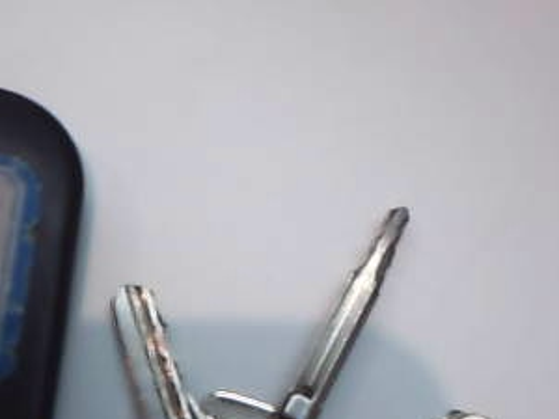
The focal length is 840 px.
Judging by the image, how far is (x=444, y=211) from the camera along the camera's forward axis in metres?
0.155

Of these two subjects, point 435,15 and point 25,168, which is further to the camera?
point 435,15

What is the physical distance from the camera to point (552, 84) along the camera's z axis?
0.169 m

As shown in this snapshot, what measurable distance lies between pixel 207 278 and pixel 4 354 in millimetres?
37

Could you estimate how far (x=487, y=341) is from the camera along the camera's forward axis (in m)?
0.146

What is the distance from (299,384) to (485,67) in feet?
0.241

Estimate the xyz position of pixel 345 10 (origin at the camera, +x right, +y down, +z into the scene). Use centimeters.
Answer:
(1.3, -3.8, 16.8)

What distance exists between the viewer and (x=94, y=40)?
15.6cm

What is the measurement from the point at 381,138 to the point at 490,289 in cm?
3.4

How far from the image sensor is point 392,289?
0.483 feet

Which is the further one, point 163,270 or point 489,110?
point 489,110

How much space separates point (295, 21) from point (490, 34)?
39 mm

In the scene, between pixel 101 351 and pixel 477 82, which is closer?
pixel 101 351

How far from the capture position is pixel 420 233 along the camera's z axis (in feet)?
0.499

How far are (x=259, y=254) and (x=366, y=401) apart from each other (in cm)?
3.1

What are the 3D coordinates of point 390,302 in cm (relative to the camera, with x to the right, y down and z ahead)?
(1.9, 1.6, 14.6)

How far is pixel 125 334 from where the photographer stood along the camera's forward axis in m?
0.136

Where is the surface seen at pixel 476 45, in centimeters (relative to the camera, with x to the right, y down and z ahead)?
(3.8, -3.2, 16.9)

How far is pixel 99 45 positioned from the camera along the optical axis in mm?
156

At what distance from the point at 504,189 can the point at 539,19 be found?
39mm

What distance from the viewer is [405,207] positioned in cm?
15.2
